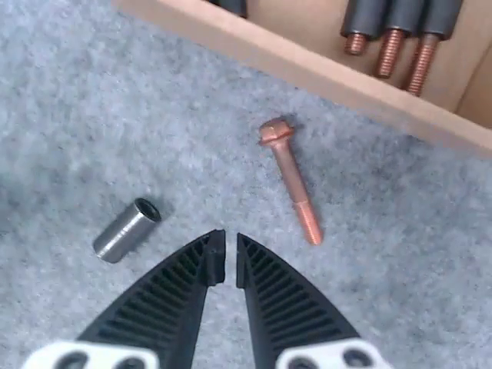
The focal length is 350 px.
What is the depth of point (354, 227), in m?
0.21
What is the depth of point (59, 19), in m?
0.17
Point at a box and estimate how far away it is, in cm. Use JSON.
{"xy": [307, 69], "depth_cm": 11.9}
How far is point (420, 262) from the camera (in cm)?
21.6
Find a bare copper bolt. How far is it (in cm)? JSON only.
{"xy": [291, 181], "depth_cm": 18.6}
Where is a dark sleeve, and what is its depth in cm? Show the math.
Pixel: (127, 229)
Endpoints: (100, 257), (153, 205)
Span in pixels = √((153 − 100)² + (257 − 205)²) = 74 px
True span ≈ 3.8 cm
Depth = focal length × true span ÷ span in pixels = 350 × 3.8 ÷ 74 = 18.0 cm
